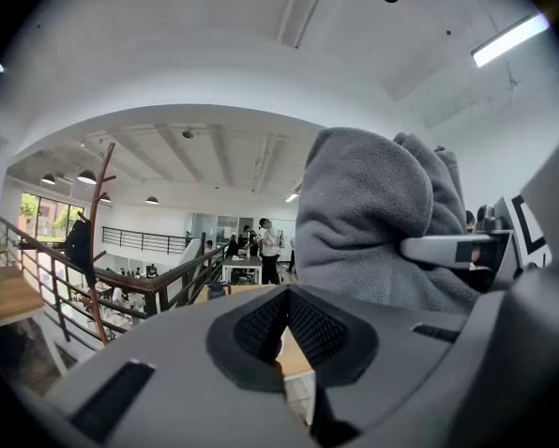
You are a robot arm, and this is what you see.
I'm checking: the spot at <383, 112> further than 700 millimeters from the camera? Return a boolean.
true
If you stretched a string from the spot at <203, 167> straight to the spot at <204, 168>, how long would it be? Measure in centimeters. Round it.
Around 7 centimeters.
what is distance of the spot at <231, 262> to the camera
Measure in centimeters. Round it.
The depth is 273 centimeters.
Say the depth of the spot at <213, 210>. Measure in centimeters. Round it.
Its depth is about 596 centimeters.
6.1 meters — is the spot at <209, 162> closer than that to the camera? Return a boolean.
true
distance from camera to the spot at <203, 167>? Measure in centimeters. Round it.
Roughly 446 centimeters.
